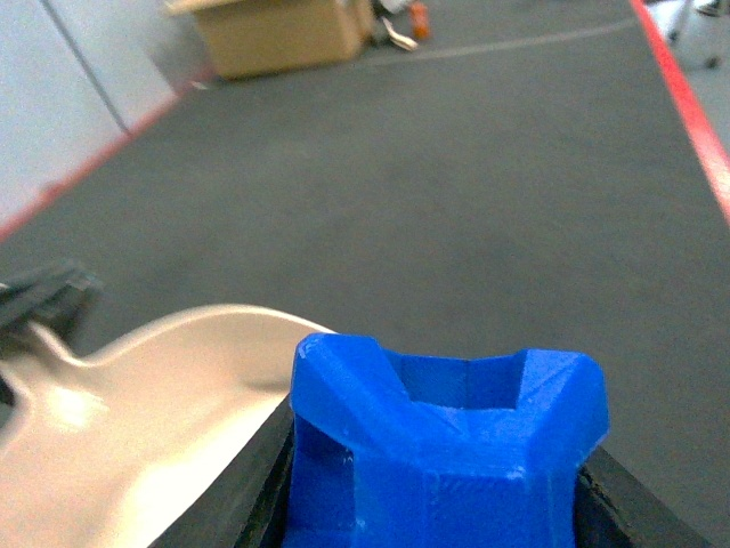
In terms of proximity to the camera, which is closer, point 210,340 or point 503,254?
point 210,340

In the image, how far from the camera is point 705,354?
16.30 inches

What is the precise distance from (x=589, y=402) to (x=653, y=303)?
0.470 m

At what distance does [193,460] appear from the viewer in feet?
0.806

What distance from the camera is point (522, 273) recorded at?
0.542m

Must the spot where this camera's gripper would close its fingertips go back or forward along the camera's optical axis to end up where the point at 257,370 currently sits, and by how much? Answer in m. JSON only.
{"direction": "forward", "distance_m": 0.154}

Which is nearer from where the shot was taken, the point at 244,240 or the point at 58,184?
the point at 244,240

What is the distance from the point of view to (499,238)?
598mm

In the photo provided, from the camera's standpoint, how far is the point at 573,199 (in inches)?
24.68

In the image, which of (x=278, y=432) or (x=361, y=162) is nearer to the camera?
(x=278, y=432)

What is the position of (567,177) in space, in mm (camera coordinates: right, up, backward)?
(283, 155, -668)

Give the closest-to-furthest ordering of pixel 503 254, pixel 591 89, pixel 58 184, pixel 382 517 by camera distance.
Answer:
pixel 382 517
pixel 503 254
pixel 591 89
pixel 58 184

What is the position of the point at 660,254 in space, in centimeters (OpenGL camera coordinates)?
(32.7, 3.3, -51.8)

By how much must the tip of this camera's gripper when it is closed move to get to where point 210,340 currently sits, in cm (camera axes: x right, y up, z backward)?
(-9.8, -0.8, -14.4)

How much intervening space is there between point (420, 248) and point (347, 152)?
34.5cm

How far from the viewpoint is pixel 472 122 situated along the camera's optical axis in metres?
0.860

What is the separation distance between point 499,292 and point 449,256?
0.300 ft

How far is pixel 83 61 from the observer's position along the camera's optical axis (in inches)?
45.22

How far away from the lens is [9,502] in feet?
0.685

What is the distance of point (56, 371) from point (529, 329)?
0.408 meters

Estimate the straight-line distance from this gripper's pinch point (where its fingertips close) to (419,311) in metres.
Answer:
0.428

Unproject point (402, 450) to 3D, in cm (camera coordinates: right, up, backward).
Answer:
(0.4, -2.3, -6.2)

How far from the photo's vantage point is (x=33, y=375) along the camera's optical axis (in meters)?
0.230

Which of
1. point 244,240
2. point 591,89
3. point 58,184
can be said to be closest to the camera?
point 244,240

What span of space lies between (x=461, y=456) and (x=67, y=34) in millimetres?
1446

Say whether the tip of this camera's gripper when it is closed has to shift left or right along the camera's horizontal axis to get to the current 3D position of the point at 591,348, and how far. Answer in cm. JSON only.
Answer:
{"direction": "right", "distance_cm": 20.2}

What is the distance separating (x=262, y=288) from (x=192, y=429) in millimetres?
377
